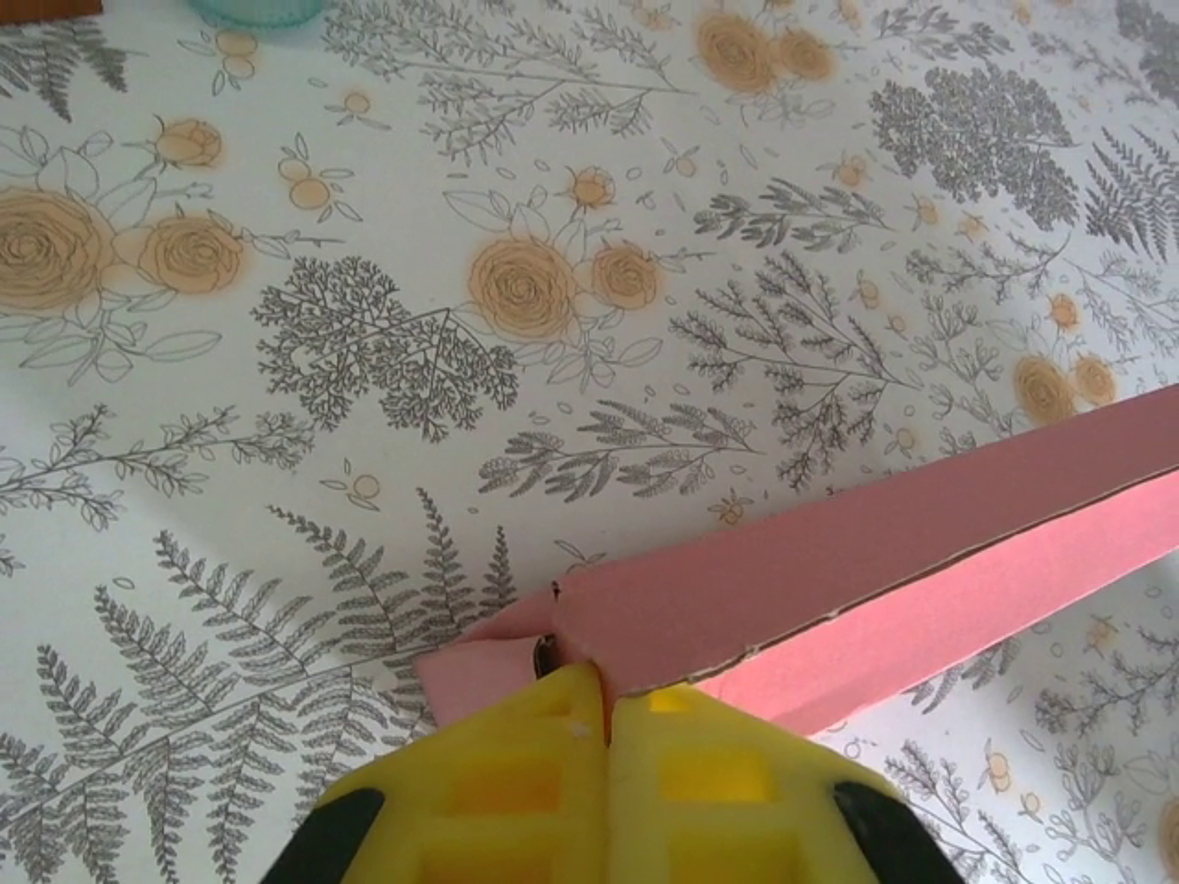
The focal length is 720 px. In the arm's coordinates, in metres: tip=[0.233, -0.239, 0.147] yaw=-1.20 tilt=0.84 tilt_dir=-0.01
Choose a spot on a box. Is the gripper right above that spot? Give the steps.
Box: at (866, 553)
Where the gripper would land: (438, 691)
Gap right in the image ≈ 0.046 m
Gap up in the image ≈ 0.022 m
Image right, in the arm's axes = (cos(yaw), sin(yaw)) = (cos(-1.20), sin(-1.20)) = (0.362, -0.932)
Image up, in the arm's axes = (-sin(yaw), cos(yaw)) = (0.932, 0.362)
Move = gap right × image right + gap up × image up = 0.046 × (0.362, -0.932) + 0.022 × (0.932, 0.362) = (0.037, -0.035) m
Target = tip + move = (0.233, -0.239) + (0.037, -0.035) = (0.270, -0.274) m
Distance to move = √(0.037² + (-0.035)²) = 0.051 m
Lined up (within 0.02 m)? 0.051 ≥ 0.02, so no
